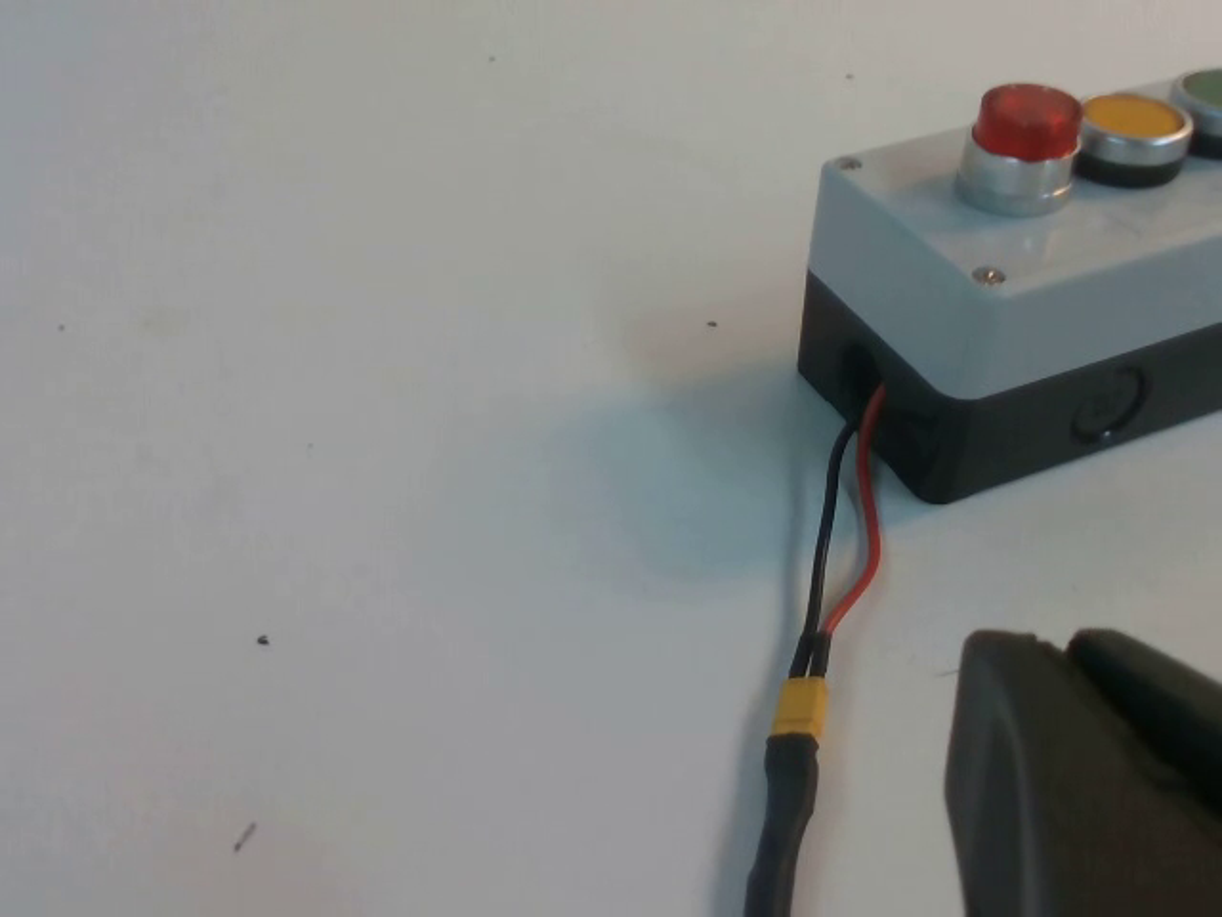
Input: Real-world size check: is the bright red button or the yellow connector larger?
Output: The bright red button.
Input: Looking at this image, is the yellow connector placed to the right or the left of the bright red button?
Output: Left.
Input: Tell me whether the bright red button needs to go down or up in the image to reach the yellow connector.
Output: Down.
